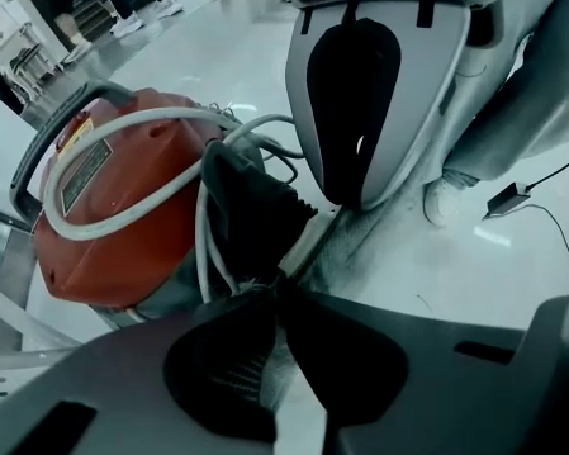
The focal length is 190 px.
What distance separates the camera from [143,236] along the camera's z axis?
96 mm

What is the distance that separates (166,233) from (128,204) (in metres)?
0.030

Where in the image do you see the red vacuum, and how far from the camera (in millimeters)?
(109, 222), 72 millimeters

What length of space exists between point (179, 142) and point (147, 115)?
2.5cm

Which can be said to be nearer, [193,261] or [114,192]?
[114,192]

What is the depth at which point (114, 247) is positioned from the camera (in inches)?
3.33

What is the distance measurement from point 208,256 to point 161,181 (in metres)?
0.061

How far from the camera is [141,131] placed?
0.095 metres

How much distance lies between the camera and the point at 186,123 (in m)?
0.106

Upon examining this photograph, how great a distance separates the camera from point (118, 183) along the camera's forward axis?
3.30 inches

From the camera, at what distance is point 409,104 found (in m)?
0.057

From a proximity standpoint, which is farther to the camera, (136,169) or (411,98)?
(136,169)

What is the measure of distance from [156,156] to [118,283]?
0.084m

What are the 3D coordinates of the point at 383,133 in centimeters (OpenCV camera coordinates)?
(4.1, -3.7, 6.8)

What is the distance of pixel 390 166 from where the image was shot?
2.85 inches

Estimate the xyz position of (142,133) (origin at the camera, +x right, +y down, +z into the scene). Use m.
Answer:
(-0.090, -0.057, 0.095)

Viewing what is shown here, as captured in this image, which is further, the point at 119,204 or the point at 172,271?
the point at 172,271

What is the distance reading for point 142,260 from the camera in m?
0.102
